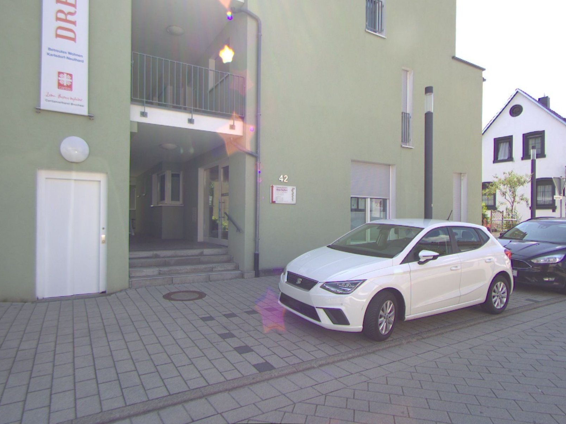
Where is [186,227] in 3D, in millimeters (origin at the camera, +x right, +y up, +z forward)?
(-3275, -497, 11668)

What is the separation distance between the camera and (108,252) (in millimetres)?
6481

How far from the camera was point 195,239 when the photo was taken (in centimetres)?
1089

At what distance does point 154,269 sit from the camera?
723 centimetres

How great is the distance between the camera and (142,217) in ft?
48.3

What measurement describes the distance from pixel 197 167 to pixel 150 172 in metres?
3.28

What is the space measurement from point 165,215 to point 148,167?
2.61 m

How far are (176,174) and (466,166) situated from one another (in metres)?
10.5

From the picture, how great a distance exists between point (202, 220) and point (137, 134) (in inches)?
145

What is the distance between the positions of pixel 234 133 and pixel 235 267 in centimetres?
301

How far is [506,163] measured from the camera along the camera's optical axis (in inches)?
928

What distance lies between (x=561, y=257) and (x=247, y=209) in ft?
21.2

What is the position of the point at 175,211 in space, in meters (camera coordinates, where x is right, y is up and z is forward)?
(-3.84, 0.03, 12.21)

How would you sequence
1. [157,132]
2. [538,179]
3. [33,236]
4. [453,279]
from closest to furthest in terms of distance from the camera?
[453,279]
[33,236]
[157,132]
[538,179]

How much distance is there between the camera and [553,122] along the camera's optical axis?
21.5 meters

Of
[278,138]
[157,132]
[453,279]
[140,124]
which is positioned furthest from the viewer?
[278,138]

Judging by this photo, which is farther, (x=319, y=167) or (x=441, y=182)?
(x=441, y=182)

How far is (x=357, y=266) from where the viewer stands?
14.6 ft

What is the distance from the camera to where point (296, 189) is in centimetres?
879

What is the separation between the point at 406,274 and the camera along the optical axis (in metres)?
4.57

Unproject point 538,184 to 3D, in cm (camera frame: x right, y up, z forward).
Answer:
(1580, 165, 2238)

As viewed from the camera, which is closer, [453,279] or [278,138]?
[453,279]

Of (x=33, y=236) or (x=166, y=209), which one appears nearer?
(x=33, y=236)
